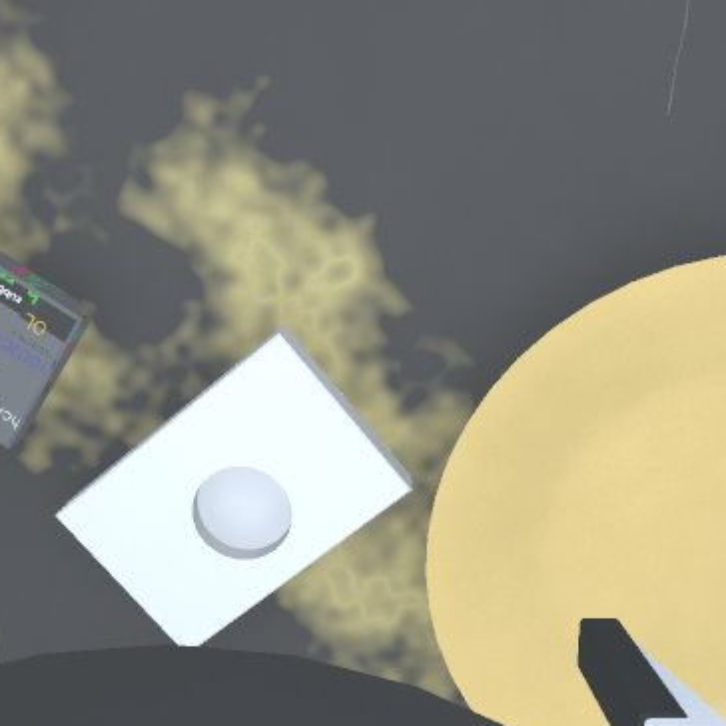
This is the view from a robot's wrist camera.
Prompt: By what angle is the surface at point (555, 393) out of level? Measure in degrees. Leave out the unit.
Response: 21

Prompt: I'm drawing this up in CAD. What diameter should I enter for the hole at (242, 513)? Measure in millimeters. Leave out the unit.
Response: 23

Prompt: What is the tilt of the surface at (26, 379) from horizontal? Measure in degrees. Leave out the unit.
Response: 0

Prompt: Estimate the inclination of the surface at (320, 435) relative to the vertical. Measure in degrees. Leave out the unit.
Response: 90

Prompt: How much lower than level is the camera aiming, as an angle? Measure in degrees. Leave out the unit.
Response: 77

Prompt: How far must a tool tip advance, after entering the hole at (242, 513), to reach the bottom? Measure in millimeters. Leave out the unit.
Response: 5

